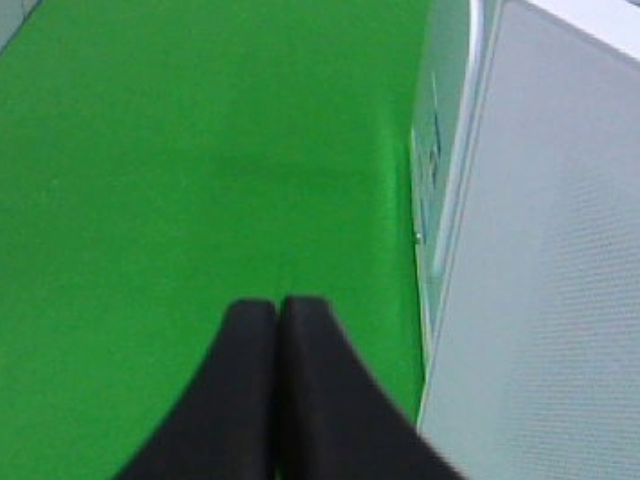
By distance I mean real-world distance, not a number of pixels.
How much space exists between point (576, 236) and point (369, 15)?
1.845 ft

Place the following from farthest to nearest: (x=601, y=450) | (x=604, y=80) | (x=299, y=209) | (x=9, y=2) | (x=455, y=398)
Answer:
(x=9, y=2)
(x=299, y=209)
(x=455, y=398)
(x=601, y=450)
(x=604, y=80)

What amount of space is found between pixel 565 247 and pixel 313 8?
1.892 feet

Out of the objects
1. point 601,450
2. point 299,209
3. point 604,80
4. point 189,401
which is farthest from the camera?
point 299,209

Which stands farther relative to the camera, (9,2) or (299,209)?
(9,2)

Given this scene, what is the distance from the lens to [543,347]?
34.6cm

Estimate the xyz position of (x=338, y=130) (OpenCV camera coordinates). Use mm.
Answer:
(15, -84, 680)

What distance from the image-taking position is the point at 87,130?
2.181ft

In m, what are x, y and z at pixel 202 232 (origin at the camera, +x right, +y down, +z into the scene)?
(-0.077, -0.005, 0.581)

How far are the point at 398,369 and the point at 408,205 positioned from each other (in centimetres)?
14.6

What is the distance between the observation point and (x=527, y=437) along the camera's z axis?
1.230ft

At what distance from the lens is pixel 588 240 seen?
30.7 centimetres

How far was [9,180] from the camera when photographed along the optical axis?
0.61 m

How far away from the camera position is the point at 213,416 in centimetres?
8.9

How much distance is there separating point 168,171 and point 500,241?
33.8cm

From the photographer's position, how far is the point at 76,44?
767 millimetres

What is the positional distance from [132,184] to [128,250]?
7.1cm

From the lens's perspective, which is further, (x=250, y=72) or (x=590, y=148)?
(x=250, y=72)

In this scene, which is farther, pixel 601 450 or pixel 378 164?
pixel 378 164

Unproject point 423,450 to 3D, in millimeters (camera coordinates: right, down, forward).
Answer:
(9, 19, 85)

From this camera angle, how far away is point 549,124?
305 millimetres

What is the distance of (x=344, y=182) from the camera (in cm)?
62.9

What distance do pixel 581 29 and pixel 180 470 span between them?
0.779 feet
